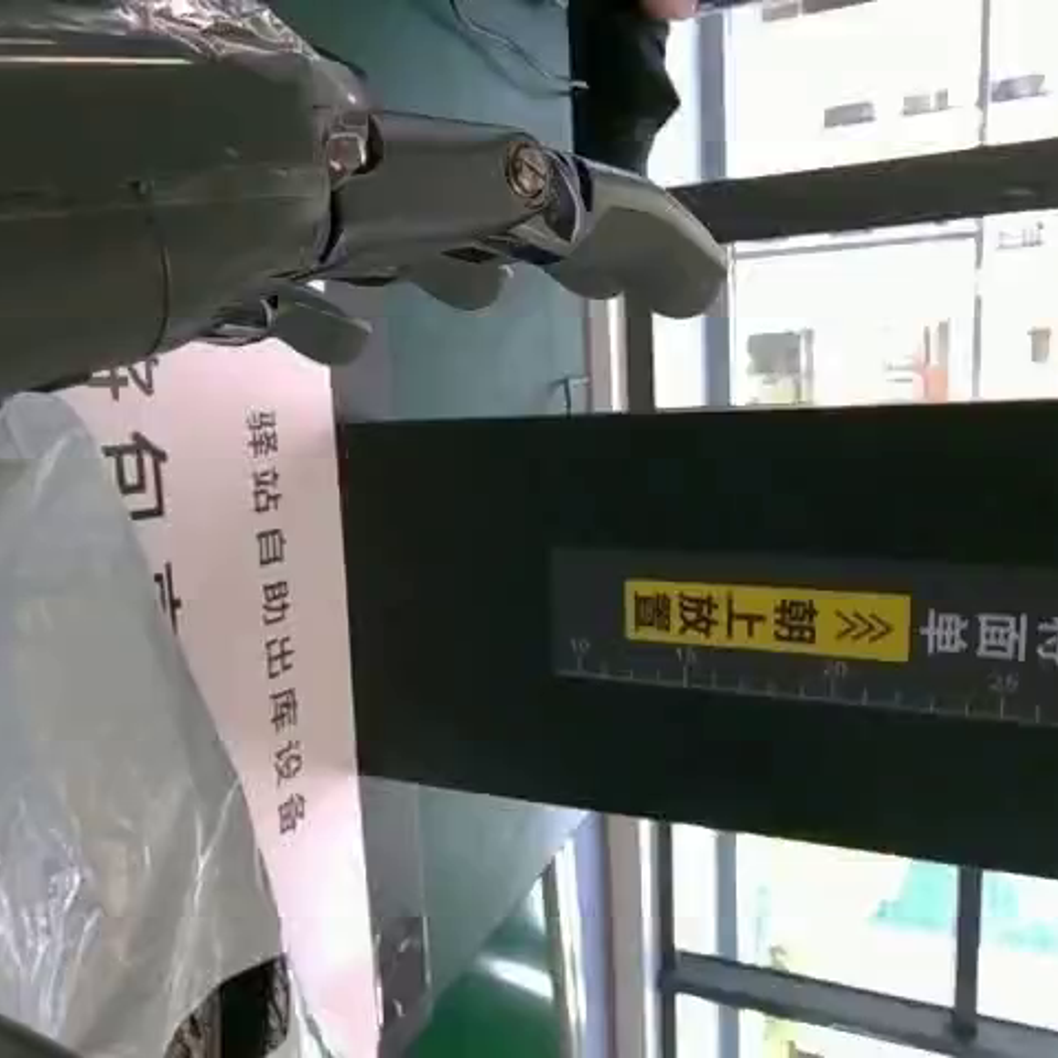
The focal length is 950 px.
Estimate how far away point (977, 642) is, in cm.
27.2
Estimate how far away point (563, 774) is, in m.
0.343
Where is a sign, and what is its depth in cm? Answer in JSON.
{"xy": [1045, 649], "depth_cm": 26.4}
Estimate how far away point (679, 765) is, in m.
0.321
